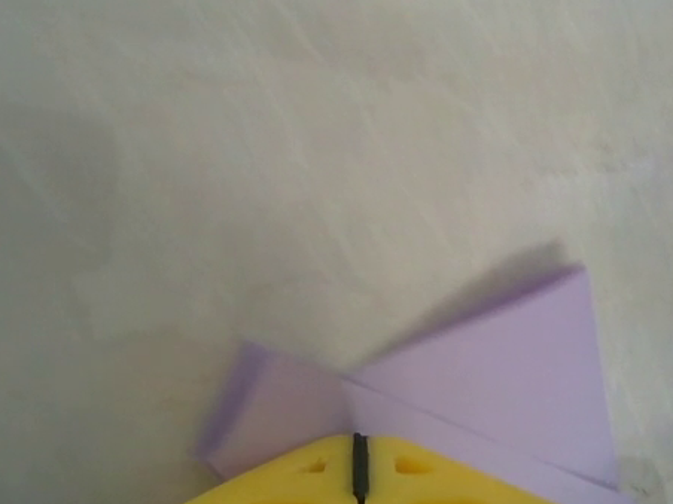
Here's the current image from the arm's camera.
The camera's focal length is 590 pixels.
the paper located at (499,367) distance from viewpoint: 0.110 metres.
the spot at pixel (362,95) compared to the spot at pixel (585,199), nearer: The spot at pixel (362,95).
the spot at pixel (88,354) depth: 0.075 metres.
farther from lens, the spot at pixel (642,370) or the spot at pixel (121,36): The spot at pixel (642,370).
